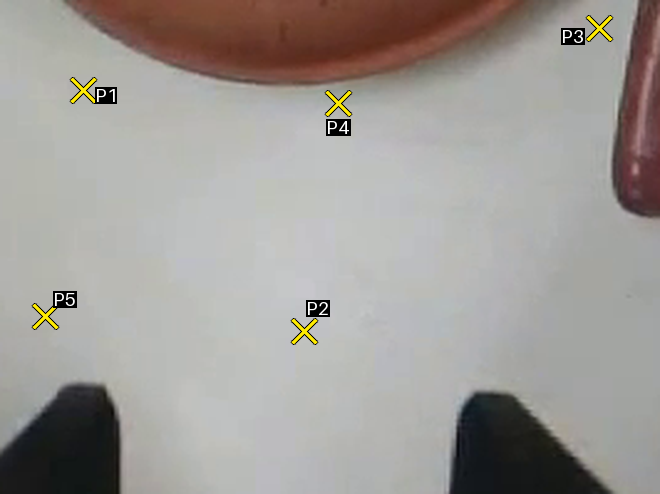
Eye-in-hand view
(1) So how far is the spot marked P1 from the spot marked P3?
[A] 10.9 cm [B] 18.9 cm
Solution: [A]
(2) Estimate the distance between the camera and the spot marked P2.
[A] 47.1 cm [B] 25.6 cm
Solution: [B]
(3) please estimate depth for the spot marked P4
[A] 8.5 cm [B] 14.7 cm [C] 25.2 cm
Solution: [C]
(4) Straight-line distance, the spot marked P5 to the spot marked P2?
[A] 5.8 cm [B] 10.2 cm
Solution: [A]
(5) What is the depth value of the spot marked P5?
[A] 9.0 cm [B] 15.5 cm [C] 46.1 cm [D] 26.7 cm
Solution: [D]
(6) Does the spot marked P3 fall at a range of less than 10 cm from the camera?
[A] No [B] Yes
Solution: [A]
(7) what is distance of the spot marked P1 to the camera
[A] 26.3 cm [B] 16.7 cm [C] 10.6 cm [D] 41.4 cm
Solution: [A]
